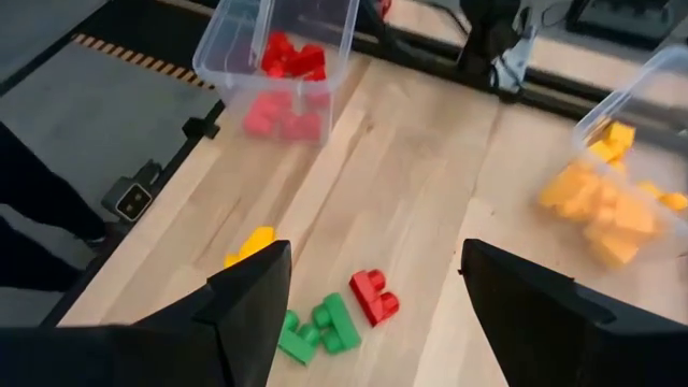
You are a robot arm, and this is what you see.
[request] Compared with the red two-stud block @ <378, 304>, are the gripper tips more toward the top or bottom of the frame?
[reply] The gripper tips are nearer the top of the frame than the red two-stud block @ <378, 304>.
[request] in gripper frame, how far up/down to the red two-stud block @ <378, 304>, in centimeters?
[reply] In the end effector's frame, the vertical correction needed to align with the red two-stud block @ <378, 304> is 21 cm down.
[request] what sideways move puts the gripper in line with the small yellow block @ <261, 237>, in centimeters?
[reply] Roughly 12 cm left for the small yellow block @ <261, 237>.
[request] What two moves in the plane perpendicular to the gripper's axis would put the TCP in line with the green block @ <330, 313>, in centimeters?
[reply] The alignment correction needed for the green block @ <330, 313> in the tool frame is 3 cm left and 21 cm down.
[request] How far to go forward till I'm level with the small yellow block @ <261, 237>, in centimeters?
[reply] Estimated 30 cm.
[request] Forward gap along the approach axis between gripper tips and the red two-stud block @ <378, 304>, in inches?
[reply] Close to 10 in.
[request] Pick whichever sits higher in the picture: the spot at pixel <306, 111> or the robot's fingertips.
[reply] In the picture, the spot at pixel <306, 111> appears higher than the robot's fingertips.
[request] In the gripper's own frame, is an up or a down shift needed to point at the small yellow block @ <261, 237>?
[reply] To aim directly at the small yellow block @ <261, 237>, the end effector must shift, in its own frame, down.
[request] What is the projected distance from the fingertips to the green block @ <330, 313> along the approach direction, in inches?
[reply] 9 in ahead.
